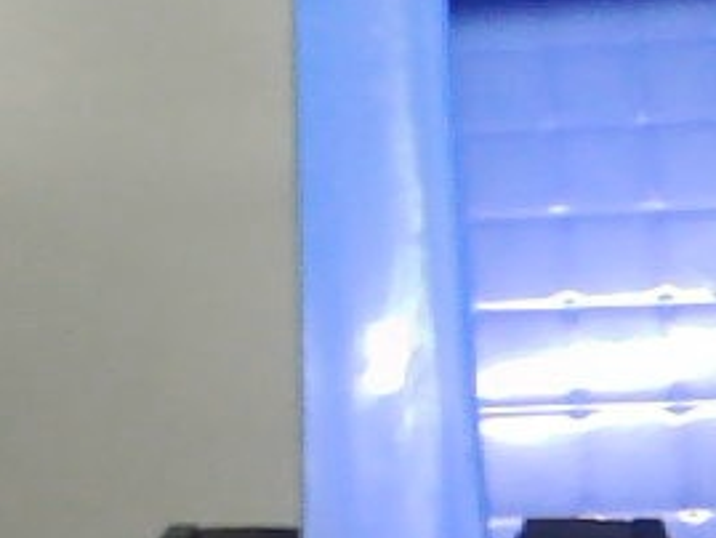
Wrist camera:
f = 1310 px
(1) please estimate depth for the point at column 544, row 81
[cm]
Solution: 30.1 cm
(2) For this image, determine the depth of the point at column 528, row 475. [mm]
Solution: 269 mm
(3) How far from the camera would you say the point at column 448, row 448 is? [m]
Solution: 0.132 m
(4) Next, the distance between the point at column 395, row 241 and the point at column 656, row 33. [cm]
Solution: 17.4 cm
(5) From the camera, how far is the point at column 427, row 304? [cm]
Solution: 14.6 cm
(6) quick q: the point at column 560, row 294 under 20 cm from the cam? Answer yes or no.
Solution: No
